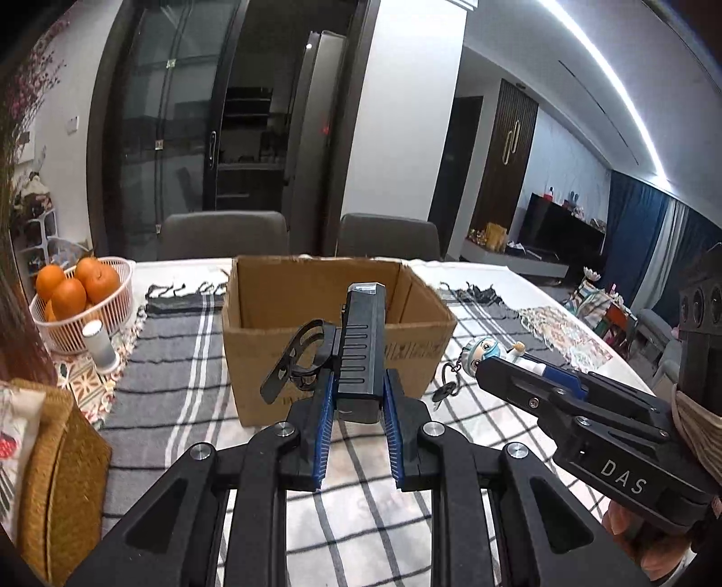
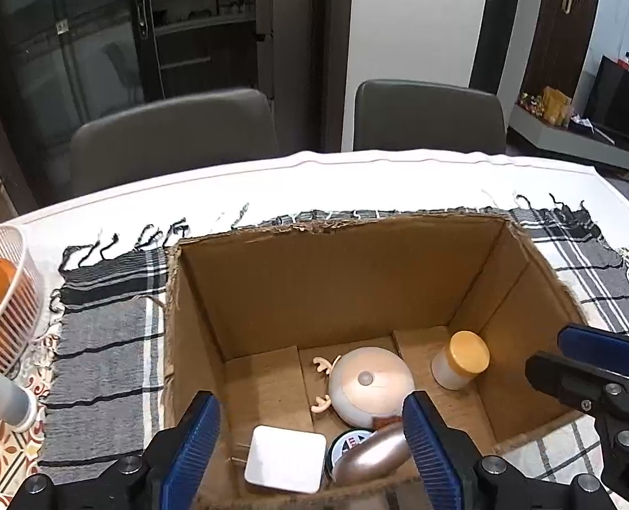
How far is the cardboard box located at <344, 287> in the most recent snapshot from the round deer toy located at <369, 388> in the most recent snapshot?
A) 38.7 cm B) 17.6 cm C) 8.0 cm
C) 8.0 cm
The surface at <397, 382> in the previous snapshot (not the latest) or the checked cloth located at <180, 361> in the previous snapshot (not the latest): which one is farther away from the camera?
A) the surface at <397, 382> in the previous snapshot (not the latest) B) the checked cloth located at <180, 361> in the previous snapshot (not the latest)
B) the checked cloth located at <180, 361> in the previous snapshot (not the latest)
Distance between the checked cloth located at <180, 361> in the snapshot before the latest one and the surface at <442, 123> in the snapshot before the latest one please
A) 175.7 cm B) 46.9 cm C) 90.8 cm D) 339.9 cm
A) 175.7 cm
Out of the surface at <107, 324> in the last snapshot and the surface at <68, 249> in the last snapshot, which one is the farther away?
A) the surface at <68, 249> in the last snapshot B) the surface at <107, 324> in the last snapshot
A) the surface at <68, 249> in the last snapshot
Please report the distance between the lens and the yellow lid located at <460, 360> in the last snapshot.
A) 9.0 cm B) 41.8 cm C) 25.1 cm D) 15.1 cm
C) 25.1 cm
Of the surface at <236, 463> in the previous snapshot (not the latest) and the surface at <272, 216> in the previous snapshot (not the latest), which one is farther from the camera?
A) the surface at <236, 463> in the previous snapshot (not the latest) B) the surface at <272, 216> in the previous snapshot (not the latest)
B) the surface at <272, 216> in the previous snapshot (not the latest)
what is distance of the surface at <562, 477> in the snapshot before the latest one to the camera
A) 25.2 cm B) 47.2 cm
A) 25.2 cm
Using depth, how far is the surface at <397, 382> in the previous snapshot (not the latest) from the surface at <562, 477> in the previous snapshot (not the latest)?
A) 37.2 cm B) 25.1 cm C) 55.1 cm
A) 37.2 cm
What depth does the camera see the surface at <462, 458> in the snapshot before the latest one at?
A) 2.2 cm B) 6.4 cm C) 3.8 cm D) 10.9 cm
B) 6.4 cm
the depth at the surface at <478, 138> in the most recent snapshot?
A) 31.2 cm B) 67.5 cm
B) 67.5 cm
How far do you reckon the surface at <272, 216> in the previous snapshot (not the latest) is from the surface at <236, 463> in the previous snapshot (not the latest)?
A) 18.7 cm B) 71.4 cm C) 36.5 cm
B) 71.4 cm
